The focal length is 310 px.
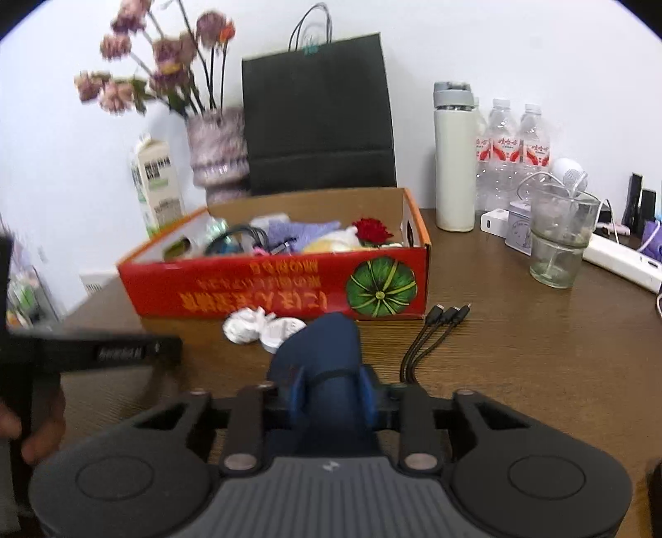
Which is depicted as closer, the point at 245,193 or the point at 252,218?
the point at 252,218

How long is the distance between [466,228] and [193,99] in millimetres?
528

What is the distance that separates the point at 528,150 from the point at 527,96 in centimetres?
11.9

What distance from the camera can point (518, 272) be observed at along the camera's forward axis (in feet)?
1.044

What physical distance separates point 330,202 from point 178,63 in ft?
1.156

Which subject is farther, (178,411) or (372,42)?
(372,42)

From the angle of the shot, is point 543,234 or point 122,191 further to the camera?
point 122,191

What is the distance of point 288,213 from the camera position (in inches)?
17.81

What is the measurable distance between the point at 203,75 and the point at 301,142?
0.238 meters

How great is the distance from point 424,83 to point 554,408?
0.547 meters

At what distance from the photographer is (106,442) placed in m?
0.051

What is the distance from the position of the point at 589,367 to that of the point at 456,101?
36.6cm

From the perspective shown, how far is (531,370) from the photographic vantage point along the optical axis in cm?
19.3

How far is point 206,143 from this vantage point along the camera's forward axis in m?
0.472

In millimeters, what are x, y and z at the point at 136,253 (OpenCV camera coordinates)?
(-236, -53, 312)

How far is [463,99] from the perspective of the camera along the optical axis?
1.099ft

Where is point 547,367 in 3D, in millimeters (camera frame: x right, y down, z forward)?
(166, 54, 192)

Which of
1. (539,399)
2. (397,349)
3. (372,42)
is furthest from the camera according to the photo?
(372,42)

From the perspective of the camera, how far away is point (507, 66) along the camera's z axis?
378mm

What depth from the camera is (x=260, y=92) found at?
0.427m

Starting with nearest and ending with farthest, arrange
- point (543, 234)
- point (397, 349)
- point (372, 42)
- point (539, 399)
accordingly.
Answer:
point (539, 399) → point (397, 349) → point (543, 234) → point (372, 42)

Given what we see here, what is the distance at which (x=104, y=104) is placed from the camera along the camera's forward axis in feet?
1.122

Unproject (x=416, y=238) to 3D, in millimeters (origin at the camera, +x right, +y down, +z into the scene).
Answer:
(79, -56, 284)
